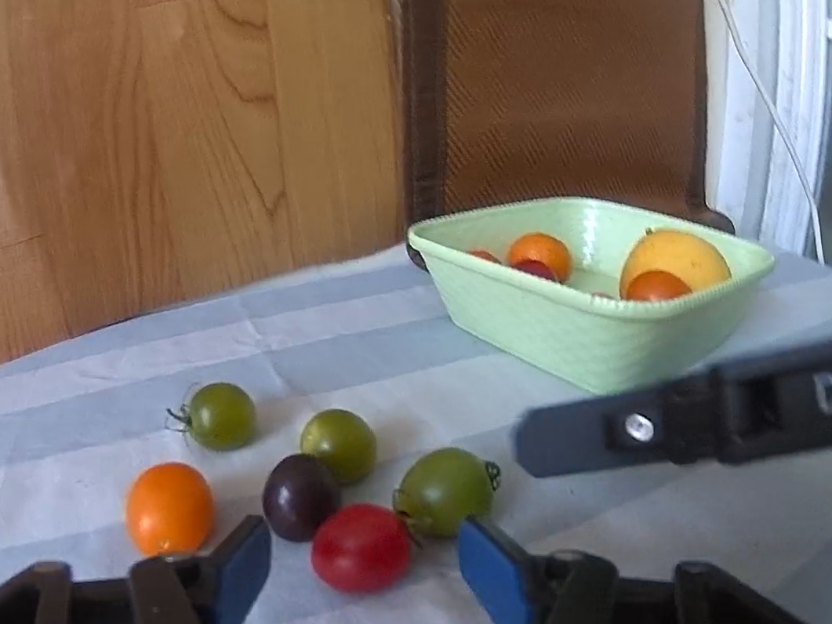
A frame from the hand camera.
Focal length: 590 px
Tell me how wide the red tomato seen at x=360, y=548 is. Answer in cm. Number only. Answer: 2.9
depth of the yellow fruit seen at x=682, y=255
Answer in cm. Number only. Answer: 25.8
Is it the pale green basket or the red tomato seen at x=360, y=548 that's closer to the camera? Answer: red tomato
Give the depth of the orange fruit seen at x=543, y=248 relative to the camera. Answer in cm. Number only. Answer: 34.0
